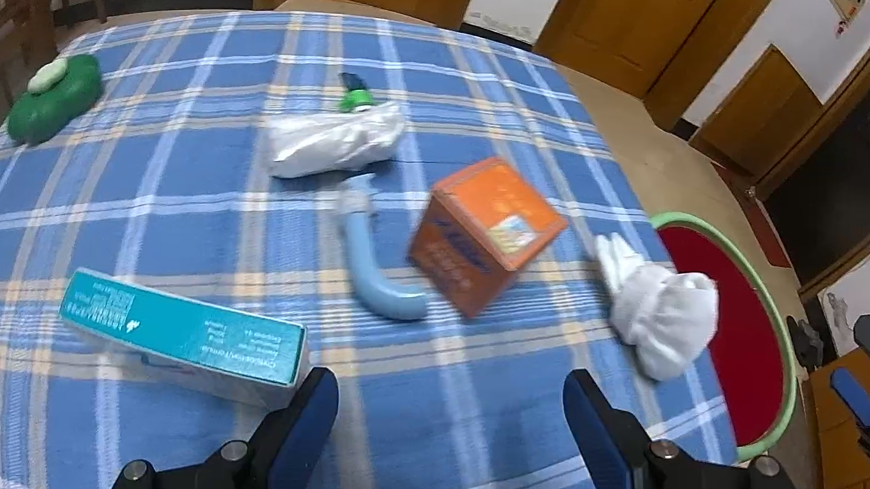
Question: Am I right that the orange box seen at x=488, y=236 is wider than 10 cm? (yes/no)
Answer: no

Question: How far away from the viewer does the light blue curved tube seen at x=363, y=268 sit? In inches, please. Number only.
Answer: 6.1

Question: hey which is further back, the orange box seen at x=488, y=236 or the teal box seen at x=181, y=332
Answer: orange box

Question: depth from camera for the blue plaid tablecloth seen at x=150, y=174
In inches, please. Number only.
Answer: 6.1

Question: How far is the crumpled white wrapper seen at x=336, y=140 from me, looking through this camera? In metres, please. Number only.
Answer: 0.169

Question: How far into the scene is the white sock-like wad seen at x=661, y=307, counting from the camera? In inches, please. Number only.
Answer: 6.7

